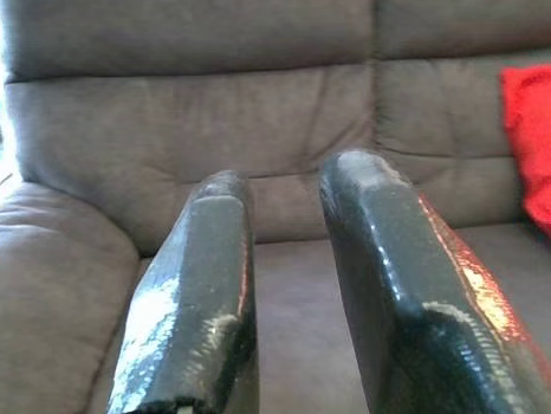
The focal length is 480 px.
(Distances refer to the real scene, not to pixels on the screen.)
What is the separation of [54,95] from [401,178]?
2.792ft

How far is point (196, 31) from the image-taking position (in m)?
0.80

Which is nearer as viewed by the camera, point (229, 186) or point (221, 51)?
point (229, 186)

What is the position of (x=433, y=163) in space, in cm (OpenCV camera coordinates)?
(28.8, -8.0, 88.9)

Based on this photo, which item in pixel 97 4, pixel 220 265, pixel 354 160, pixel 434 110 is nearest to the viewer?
pixel 220 265

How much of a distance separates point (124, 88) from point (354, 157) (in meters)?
0.81

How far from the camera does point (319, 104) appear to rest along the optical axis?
861mm

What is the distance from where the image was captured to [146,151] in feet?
2.66

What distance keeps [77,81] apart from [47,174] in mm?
173

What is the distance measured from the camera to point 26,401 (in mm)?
454

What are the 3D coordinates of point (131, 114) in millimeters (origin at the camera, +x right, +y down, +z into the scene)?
(-252, -162, 809)

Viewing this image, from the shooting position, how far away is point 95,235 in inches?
29.56

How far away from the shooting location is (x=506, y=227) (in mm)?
872

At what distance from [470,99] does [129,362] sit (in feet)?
3.02

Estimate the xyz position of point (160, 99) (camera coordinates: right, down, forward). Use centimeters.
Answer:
(-20.4, -18.8, 81.9)

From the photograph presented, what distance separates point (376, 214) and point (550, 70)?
3.155ft

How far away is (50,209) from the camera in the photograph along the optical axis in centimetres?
75.4

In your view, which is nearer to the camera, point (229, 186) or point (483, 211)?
point (229, 186)

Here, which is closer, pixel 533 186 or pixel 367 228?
pixel 367 228

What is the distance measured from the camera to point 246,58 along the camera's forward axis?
83.0cm

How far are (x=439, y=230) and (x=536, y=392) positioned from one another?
0.077ft

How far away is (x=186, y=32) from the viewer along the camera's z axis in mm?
795

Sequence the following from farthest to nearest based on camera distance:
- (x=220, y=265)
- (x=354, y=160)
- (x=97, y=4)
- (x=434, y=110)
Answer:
(x=434, y=110)
(x=97, y=4)
(x=354, y=160)
(x=220, y=265)
